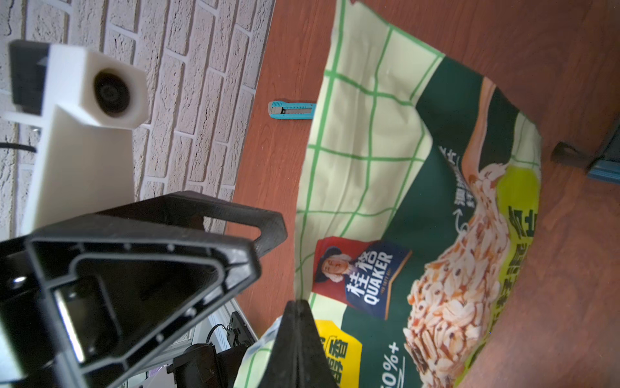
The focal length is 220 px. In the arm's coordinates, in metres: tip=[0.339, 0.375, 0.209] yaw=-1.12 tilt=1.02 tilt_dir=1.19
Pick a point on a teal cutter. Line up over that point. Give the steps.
Teal cutter: at (292, 110)
Going straight down, the gripper lands at: (440, 274)
Gap right in the picture ~ -0.217 m
Gap up in the picture ~ 0.263 m
Picture right, in the arm's axes = (cos(yaw), sin(yaw)) = (cos(-1.12), sin(-1.12)) = (0.436, -0.900)
Picture up, in the arm's axes = (-sin(yaw), cos(yaw)) = (0.900, 0.436)
Move = gap right * picture right + gap up * picture up = -0.217 * (0.436, -0.900) + 0.263 * (0.900, 0.436) = (0.142, 0.310) m
Goal = tip + move = (0.339, 0.375) + (0.142, 0.310) = (0.481, 0.685) m
Length of the move = sqrt(0.142**2 + 0.310**2) = 0.341 m
Lined up before the move (within 0.02 m)? 0.341 >= 0.02, so no
